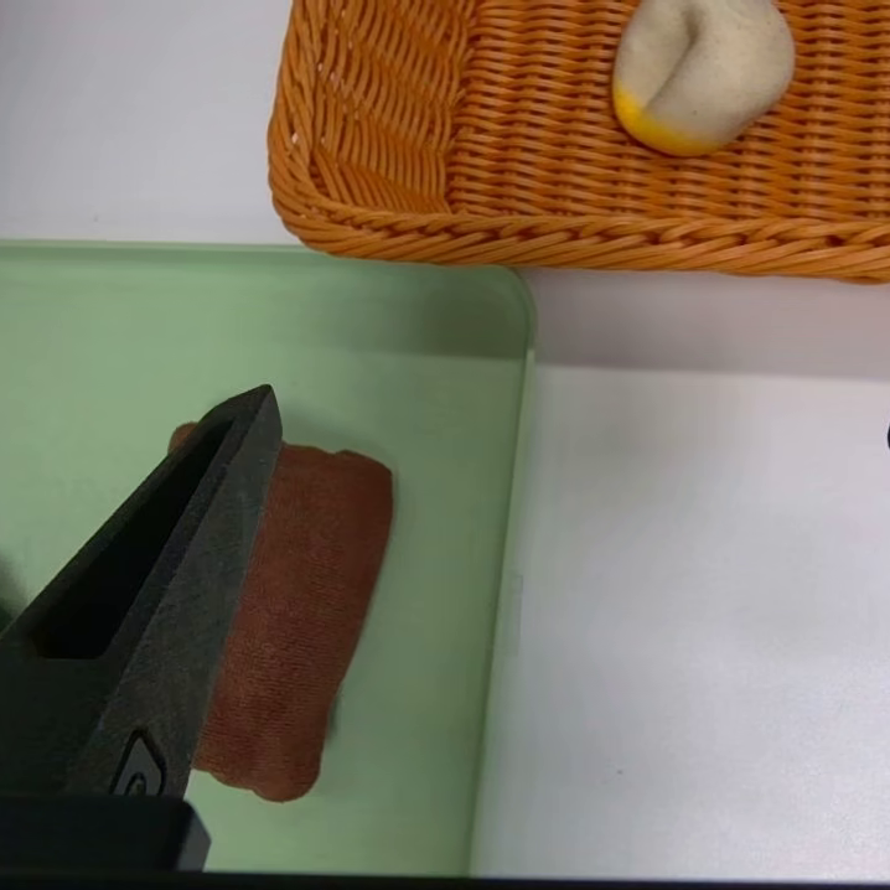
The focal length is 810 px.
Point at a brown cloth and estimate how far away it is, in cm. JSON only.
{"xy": [321, 541], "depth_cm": 27.7}
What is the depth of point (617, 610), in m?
0.305
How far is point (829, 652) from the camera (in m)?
0.288
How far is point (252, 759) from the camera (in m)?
0.260
